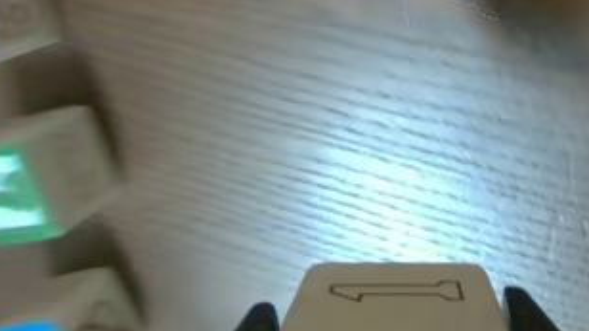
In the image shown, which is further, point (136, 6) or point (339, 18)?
point (136, 6)

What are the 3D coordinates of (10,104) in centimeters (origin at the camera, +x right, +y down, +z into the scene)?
(-9.1, -2.0, 21.2)

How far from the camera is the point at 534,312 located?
0.082 m

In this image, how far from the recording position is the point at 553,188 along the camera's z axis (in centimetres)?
15.7

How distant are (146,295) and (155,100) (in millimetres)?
75

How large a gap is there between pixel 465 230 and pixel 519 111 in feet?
0.126

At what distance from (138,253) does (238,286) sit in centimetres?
3.7

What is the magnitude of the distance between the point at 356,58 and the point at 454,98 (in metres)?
0.028

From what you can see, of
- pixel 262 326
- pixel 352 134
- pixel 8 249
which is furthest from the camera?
pixel 8 249

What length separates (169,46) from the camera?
0.596ft

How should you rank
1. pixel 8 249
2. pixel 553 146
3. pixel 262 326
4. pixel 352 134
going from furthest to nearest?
pixel 8 249
pixel 352 134
pixel 553 146
pixel 262 326

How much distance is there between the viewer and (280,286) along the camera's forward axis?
205 mm

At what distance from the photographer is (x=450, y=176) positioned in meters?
0.166

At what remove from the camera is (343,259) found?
19.1 centimetres

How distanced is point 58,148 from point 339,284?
12.1cm

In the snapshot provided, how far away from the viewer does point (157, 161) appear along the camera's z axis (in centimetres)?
20.1

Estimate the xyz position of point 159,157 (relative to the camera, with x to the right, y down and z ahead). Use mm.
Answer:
(-41, -3, 200)

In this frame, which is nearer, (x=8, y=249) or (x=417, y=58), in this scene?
(x=417, y=58)

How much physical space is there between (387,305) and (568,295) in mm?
103

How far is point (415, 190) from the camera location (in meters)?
0.172

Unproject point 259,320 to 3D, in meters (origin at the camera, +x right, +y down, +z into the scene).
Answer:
(-0.005, 0.021, 0.089)

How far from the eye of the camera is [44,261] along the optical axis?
0.239m

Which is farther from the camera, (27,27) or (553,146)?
(27,27)
